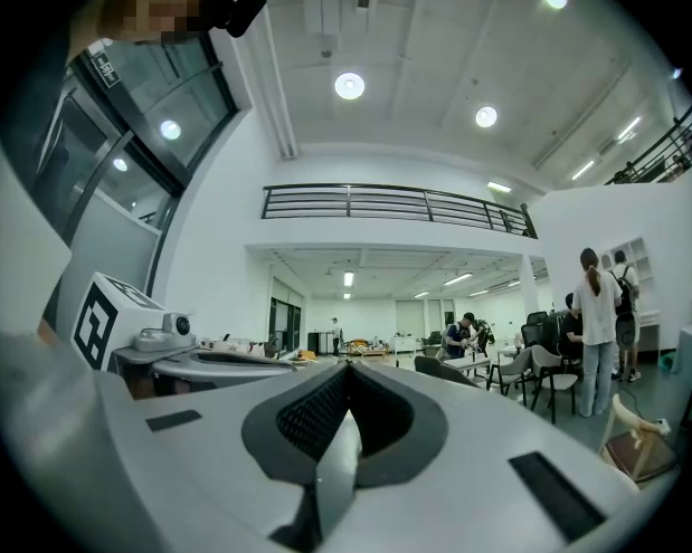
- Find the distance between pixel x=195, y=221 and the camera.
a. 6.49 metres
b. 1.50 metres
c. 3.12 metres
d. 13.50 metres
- b
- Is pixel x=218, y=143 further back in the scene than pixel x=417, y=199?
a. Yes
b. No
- b
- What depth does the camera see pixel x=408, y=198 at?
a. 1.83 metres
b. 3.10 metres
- b
